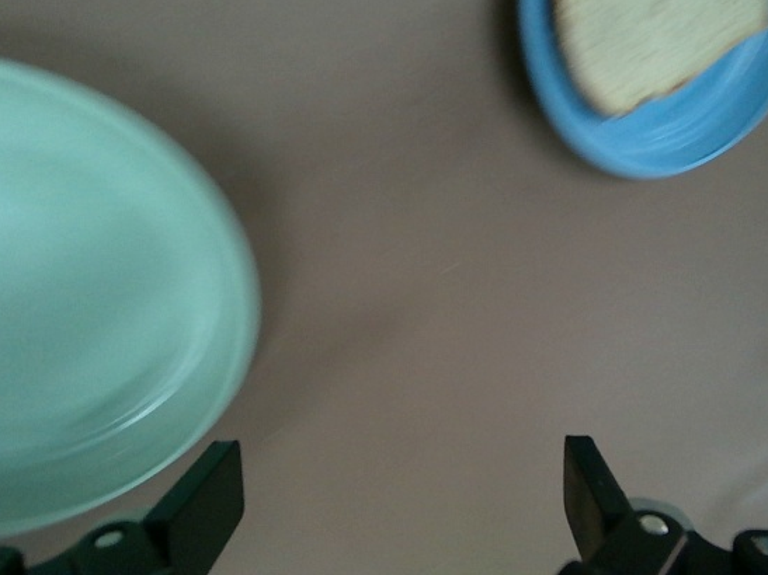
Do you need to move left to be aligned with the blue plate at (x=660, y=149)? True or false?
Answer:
false
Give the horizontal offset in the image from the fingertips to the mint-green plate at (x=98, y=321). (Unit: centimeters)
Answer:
About 14.1 cm left.
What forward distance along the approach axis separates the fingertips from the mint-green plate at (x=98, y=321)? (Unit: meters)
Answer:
0.076 m or so.
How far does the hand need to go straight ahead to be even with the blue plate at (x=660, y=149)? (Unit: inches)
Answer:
The blue plate at (x=660, y=149): 6.5 in.
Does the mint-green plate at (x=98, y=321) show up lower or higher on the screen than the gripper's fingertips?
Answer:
In the 2D image, the mint-green plate at (x=98, y=321) appears higher than the gripper's fingertips.
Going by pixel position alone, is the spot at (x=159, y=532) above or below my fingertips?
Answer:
The spot at (x=159, y=532) appears below the fingertips in the image.
